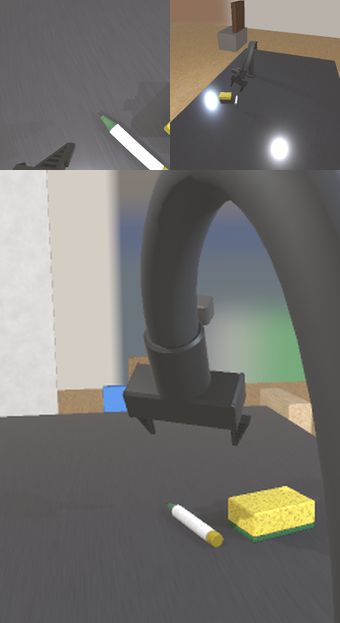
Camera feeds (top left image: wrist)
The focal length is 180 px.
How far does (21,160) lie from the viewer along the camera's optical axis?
26.4cm

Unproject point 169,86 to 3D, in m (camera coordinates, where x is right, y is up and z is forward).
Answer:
(0.123, -0.003, 0.249)

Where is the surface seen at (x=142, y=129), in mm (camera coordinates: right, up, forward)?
(78, -62, 238)

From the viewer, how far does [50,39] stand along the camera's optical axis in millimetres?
330

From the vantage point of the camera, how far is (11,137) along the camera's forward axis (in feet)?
0.925

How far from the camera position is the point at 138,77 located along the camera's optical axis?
0.870 ft

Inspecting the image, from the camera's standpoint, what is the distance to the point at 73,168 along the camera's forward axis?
243 millimetres

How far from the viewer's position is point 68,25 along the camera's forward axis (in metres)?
0.332

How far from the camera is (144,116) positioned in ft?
0.799

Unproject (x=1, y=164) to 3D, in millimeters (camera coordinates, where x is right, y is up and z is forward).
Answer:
(-147, -130, 271)

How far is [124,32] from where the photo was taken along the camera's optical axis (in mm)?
299

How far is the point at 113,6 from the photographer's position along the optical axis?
1.066 feet
